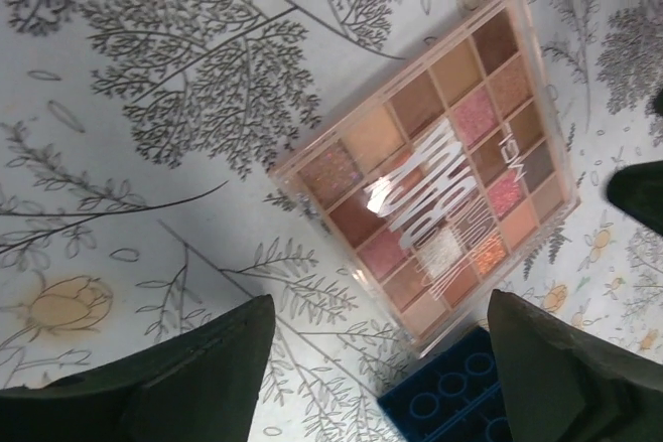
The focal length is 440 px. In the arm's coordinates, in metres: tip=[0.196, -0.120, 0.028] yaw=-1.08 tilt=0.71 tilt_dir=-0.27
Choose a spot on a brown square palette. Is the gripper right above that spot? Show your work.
Brown square palette: pixel (435, 181)
Going straight down, the gripper lands at: (358, 282)
Gap right in the picture ~ 0.034 m
Gap up in the picture ~ 0.034 m
Picture right, in the arm's axes = (cos(yaw), sin(yaw)) = (cos(-1.08), sin(-1.08)) = (0.471, -0.882)
Picture up, in the arm's axes = (-sin(yaw), cos(yaw)) = (0.882, 0.471)
Move = gap right * picture right + gap up * picture up = 0.034 * (0.471, -0.882) + 0.034 * (0.882, 0.471) = (0.046, -0.014) m
Target = tip + move = (0.196, -0.120) + (0.046, -0.014) = (0.242, -0.134) m
Distance to move = sqrt(0.046**2 + (-0.014)**2) = 0.048 m
Lined up (within 0.02 m)? 0.048 >= 0.02, so no
